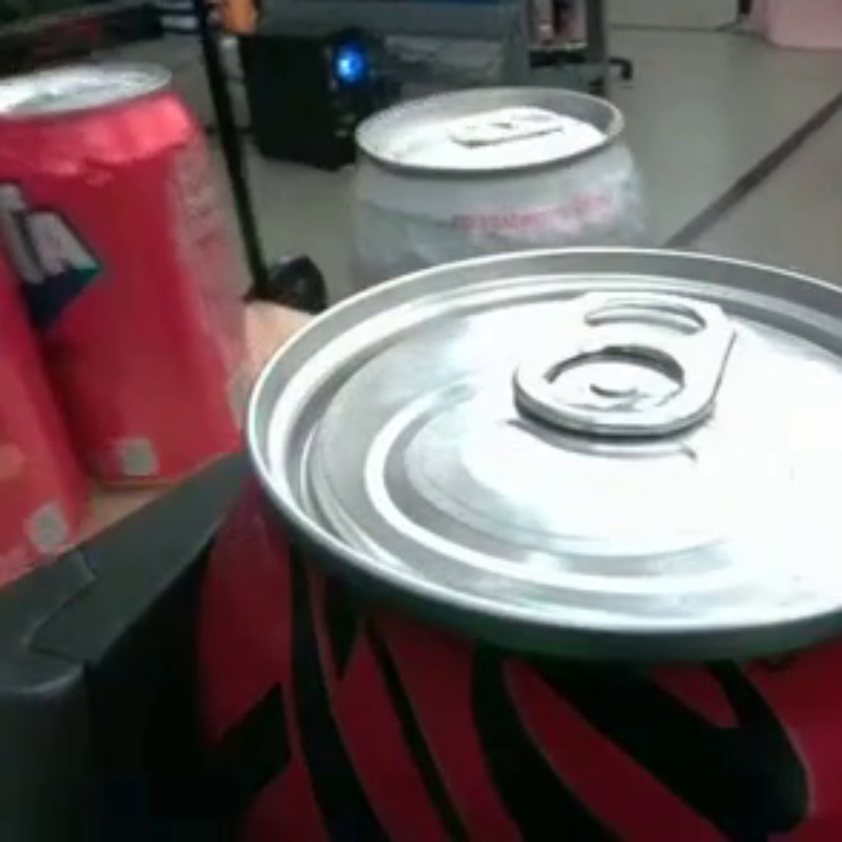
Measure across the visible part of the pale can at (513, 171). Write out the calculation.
Real span ≈ 5.7 cm
Edges: (355, 196), (632, 154)
Span in the image = √((632 - 355)² + (196 - 154)²) = 280 px
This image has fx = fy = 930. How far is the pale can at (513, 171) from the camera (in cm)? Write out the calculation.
Distance = focal length × real span / span in the image = 930 × 5.7 / 280 = 18.9 cm
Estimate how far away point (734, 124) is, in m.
3.37
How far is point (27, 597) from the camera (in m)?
0.07
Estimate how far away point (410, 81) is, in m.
3.55
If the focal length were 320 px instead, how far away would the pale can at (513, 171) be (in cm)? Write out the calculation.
Distance = focal length × real span / span in the image = 320 × 5.7 / 280 = 6.5 cm
